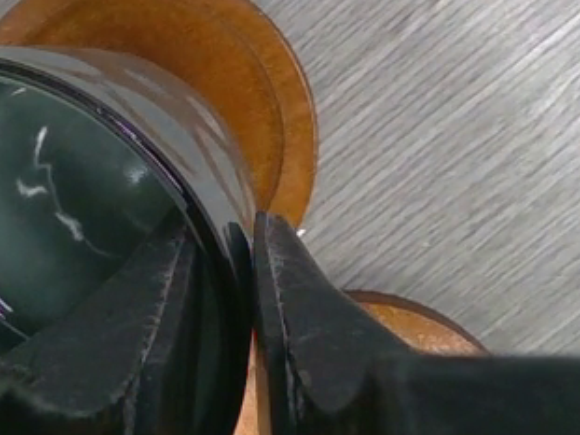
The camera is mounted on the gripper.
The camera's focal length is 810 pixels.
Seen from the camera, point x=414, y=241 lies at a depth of 25 centimeters.
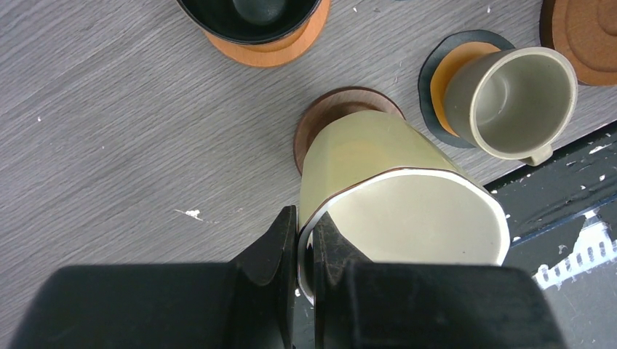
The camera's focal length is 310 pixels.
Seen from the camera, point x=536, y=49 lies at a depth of 18 centimeters.
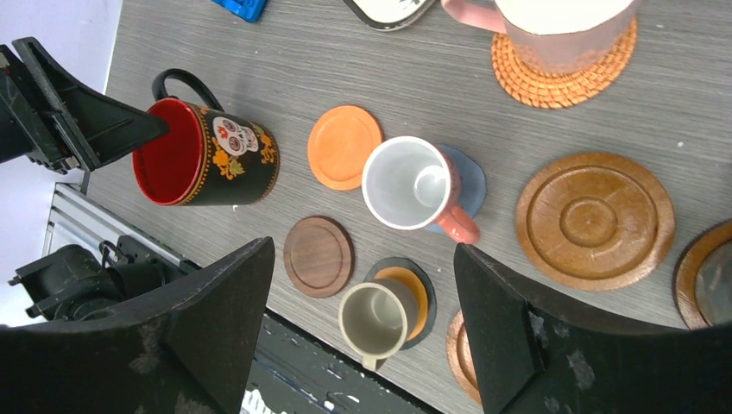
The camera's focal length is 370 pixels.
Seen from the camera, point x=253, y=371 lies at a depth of 45 centimeters.
